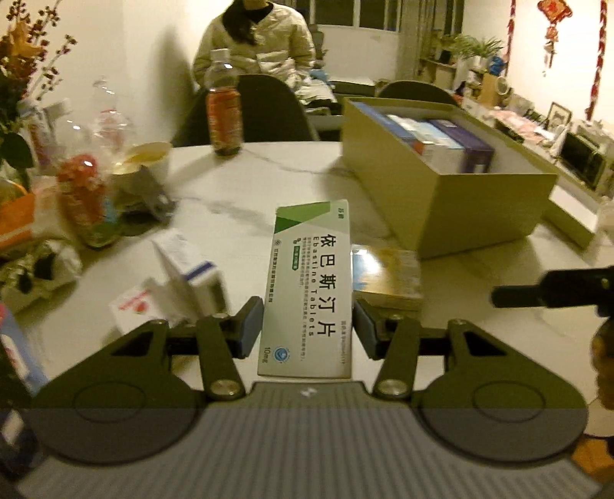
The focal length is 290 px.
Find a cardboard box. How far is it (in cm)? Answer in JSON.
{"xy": [306, 340], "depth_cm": 12.7}
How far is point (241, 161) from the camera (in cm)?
48.8
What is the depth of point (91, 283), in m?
0.265
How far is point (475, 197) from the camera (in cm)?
26.0
